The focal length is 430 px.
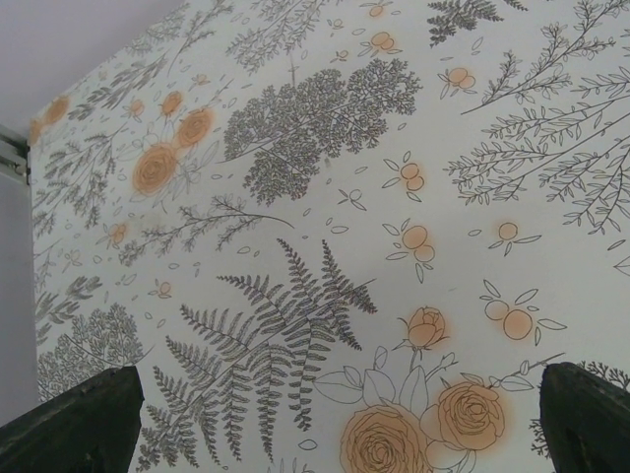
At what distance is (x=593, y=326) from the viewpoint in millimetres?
165

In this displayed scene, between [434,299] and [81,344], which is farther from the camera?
[81,344]

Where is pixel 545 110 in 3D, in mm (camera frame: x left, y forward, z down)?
(-113, 202, -61)

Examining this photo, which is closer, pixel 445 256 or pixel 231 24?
pixel 445 256

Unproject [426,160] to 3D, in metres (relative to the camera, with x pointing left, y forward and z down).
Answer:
(-0.058, 0.220, -0.040)

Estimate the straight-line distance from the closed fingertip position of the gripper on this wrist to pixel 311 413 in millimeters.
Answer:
117

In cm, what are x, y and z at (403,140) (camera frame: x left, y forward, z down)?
(-4.8, 23.0, -5.2)

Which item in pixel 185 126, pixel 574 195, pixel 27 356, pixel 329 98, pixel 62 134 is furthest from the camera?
pixel 62 134

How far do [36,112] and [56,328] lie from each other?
23.9 centimetres

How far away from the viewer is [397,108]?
23.8 cm

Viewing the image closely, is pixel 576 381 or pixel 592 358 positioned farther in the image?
pixel 592 358

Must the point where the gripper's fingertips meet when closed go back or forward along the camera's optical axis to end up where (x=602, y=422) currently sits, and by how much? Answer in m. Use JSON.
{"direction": "back", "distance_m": 0.024}

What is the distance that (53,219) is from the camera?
337 millimetres

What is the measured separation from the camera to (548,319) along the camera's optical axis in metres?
0.172

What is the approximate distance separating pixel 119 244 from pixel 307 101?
0.160 m

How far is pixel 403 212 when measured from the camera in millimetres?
216

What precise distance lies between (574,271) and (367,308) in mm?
92

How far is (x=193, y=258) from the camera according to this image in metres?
0.264

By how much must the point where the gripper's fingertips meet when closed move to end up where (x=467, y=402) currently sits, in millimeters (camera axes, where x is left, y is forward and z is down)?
(-58, 80, 35)

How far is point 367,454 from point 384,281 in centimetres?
7.8

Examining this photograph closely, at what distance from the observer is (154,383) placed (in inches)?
9.65

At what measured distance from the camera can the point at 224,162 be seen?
0.280 metres

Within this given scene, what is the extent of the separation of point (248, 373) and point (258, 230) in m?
0.080

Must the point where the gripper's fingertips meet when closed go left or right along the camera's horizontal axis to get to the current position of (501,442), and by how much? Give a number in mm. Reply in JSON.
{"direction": "right", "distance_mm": 69}

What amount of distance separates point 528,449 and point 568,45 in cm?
19.0

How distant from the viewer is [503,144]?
206 millimetres

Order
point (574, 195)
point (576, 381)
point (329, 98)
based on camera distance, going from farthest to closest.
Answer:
point (329, 98)
point (574, 195)
point (576, 381)
